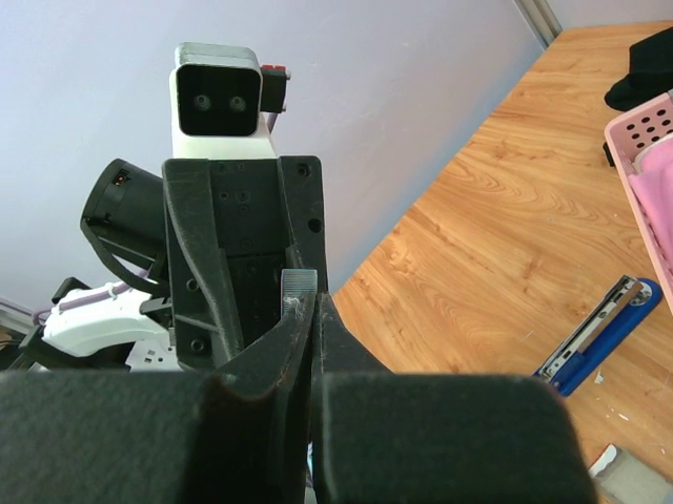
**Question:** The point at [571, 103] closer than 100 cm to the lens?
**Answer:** Yes

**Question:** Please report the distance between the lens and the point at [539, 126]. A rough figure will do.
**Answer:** Somewhere near 68 cm.

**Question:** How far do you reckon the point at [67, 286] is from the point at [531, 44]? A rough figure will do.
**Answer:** 89 cm or so.

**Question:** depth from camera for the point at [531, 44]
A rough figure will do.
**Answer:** 80 cm, roughly.

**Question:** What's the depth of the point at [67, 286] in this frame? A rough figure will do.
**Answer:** Roughly 46 cm from the viewpoint.

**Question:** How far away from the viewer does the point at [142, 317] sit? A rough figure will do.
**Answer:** Close to 37 cm.

